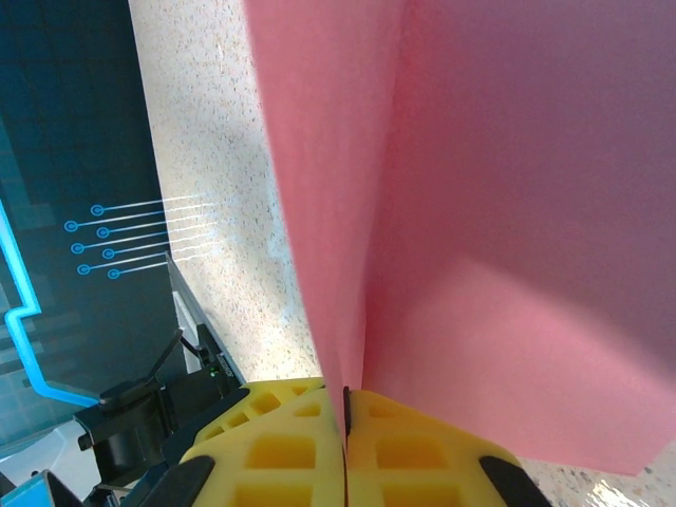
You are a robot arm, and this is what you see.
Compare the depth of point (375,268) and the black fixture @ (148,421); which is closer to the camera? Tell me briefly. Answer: Point (375,268), it seems.
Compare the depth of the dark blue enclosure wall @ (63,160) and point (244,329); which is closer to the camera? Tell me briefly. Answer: Point (244,329), it seems.
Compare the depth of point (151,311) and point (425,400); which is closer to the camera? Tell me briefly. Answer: Point (425,400), it seems.
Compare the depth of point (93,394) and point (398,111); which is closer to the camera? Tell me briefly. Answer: Point (398,111), it seems.
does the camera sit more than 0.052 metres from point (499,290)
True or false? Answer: true
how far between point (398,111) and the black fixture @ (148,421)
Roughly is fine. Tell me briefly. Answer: Straight line: 0.39 metres.
